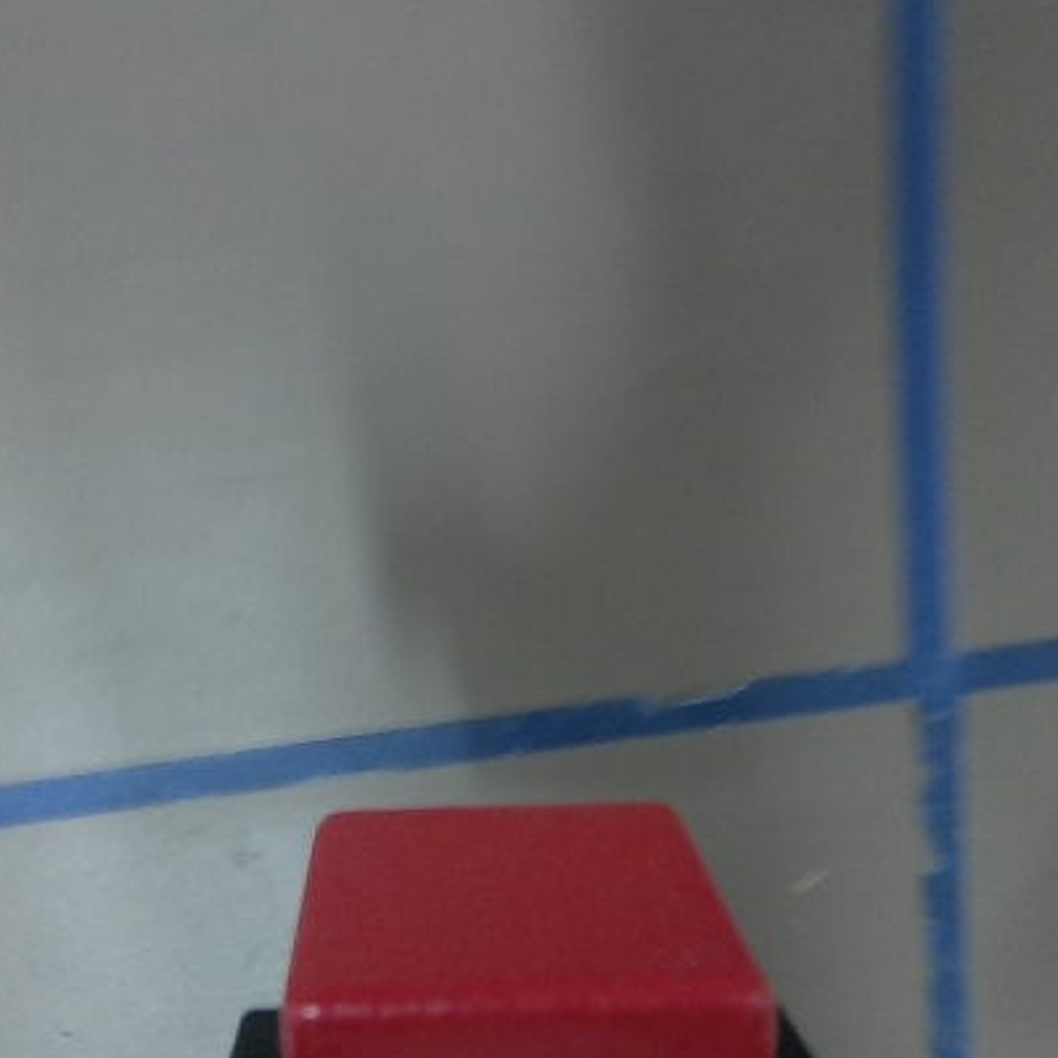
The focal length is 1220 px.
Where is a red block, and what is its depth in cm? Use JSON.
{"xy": [530, 1022], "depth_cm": 13.0}
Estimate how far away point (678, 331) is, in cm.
28.0
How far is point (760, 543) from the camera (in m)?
0.289
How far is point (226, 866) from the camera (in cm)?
29.6
